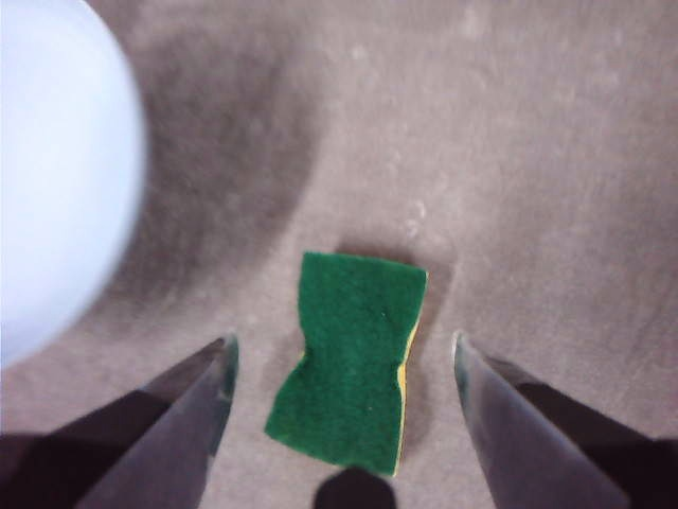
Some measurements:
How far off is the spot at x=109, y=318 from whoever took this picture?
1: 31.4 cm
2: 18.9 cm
1: 31.4 cm

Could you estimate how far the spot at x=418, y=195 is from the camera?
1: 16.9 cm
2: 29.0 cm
2: 29.0 cm

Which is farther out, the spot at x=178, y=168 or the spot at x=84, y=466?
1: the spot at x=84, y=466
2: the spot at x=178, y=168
2: the spot at x=178, y=168

